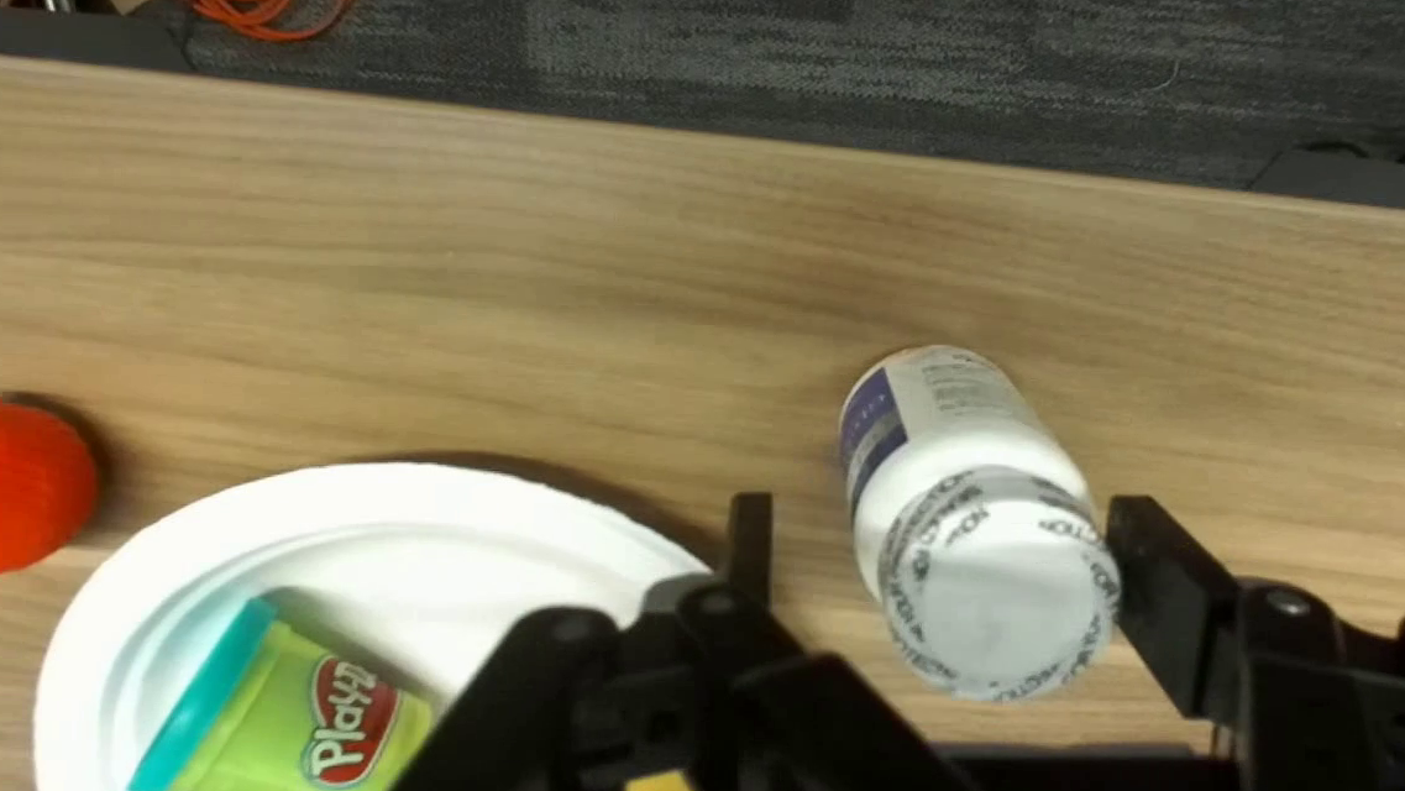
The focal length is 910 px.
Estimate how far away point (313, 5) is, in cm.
127.7
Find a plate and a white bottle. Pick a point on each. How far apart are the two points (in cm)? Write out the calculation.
Plate: at (403, 554), depth ≈ 24.3 cm
White bottle: at (990, 576), depth ≈ 14.2 cm
Gap across the image ≈ 13.4 cm
Depth gap = 24.3 - 14.2 = 10.1 cm
Straight-line distance = √(gap across the image² + depth gap²) = √(13.4² + 10.1²) = 16.8 cm
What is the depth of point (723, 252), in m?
0.22
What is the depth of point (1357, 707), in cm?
9.4
